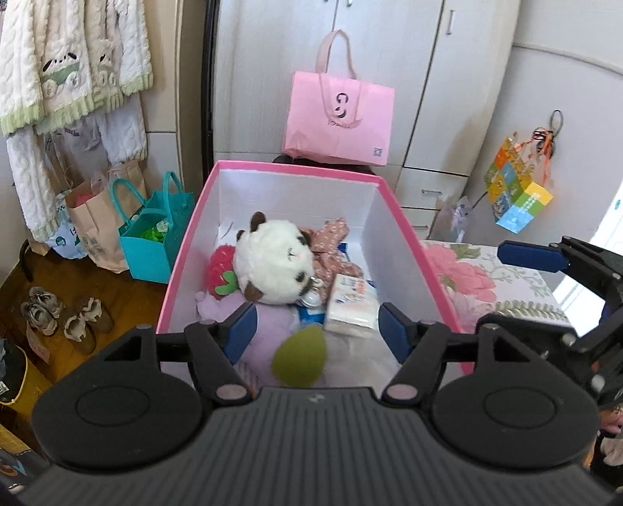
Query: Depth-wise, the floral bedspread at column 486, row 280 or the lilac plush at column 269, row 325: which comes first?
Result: lilac plush
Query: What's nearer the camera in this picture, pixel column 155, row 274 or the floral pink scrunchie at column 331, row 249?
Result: floral pink scrunchie at column 331, row 249
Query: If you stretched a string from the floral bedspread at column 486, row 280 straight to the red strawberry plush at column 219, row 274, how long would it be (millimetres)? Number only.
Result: 389
